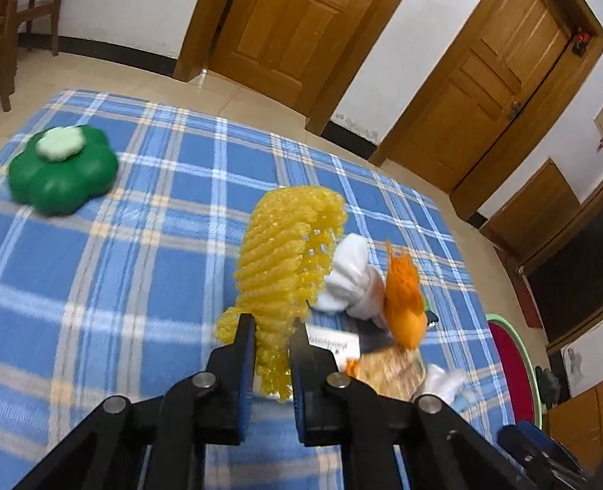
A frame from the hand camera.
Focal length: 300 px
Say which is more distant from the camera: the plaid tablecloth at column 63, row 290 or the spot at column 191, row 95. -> Seen from the camera, of the plaid tablecloth at column 63, row 290 and the spot at column 191, row 95 the further one is the spot at column 191, row 95.
